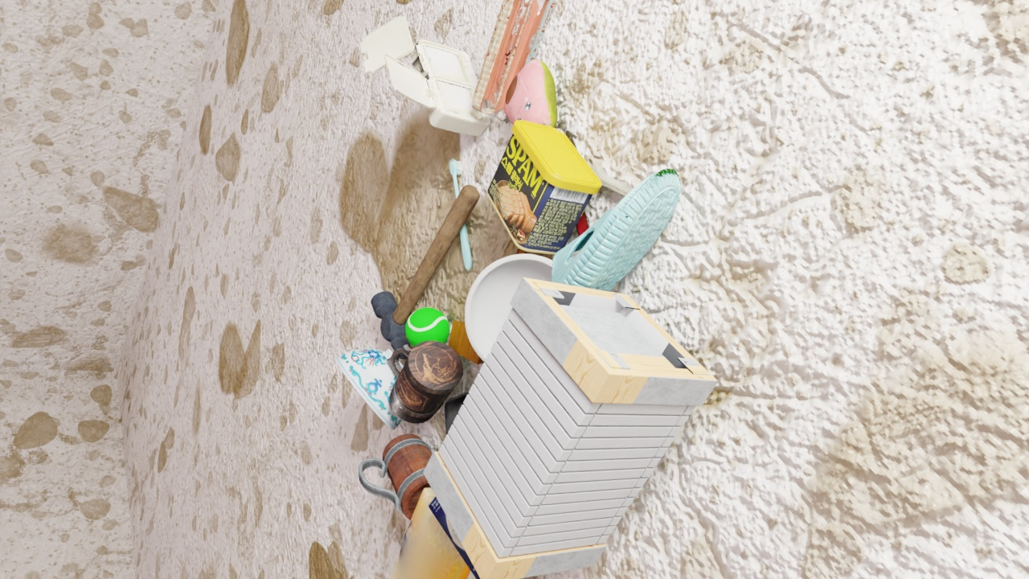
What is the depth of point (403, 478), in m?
1.02
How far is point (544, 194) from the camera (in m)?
0.85
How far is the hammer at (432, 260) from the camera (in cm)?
113.0
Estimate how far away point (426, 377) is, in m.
1.03
